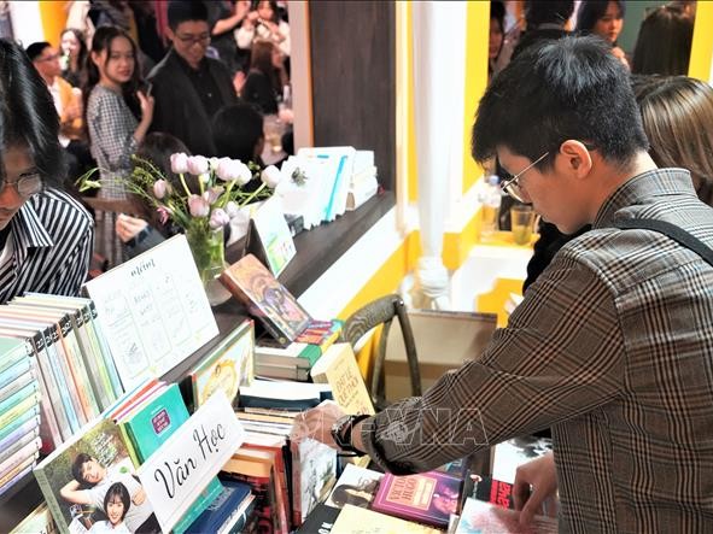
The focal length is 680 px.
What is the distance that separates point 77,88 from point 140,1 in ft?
4.73

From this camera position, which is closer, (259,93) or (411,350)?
(411,350)

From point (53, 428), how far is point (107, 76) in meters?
2.94

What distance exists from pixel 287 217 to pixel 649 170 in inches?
60.7

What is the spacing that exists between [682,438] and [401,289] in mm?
2401

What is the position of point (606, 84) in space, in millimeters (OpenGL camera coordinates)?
(373, 272, -1023)

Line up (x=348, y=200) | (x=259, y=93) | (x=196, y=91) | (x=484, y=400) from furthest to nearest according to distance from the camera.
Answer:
1. (x=259, y=93)
2. (x=196, y=91)
3. (x=348, y=200)
4. (x=484, y=400)

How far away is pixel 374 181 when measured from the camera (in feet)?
10.0

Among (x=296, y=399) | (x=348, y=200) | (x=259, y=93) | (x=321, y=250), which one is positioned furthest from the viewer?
(x=259, y=93)

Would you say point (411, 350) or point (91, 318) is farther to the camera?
point (411, 350)

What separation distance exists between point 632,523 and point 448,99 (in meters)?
2.24

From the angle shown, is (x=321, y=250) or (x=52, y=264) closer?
(x=52, y=264)

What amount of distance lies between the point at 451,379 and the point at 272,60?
4072 millimetres

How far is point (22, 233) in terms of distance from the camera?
50.3 inches

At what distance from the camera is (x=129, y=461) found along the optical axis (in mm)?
1152

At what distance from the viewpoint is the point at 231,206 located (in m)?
1.74

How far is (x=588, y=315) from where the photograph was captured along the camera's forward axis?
91 cm

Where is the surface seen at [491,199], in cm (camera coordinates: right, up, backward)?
(77, 38, -388)

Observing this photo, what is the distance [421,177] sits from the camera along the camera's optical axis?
3126 millimetres

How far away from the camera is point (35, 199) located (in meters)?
1.34

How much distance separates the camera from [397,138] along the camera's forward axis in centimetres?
314

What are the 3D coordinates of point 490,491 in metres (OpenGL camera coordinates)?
(0.31, -0.52, -1.59)

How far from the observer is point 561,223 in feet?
3.65
